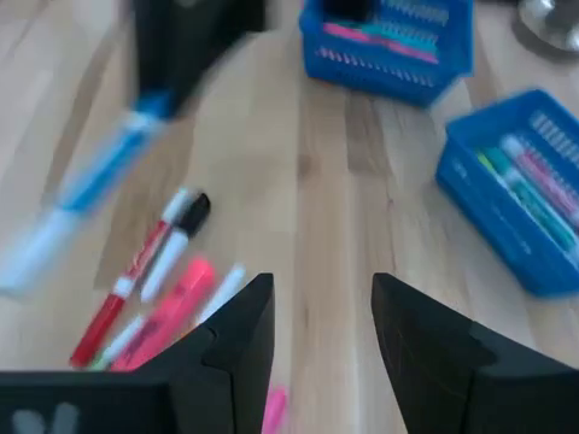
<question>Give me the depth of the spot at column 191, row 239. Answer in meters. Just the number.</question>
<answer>0.281</answer>
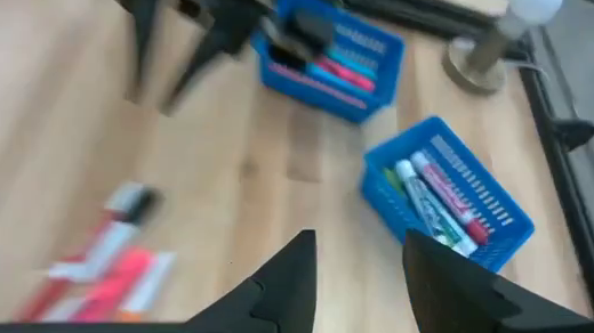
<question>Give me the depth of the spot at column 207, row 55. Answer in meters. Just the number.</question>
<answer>0.228</answer>
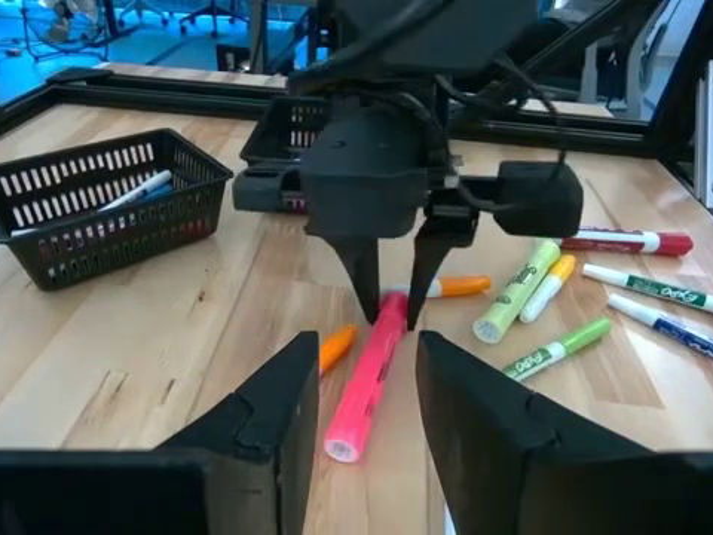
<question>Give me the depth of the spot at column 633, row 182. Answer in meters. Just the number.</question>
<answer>0.511</answer>
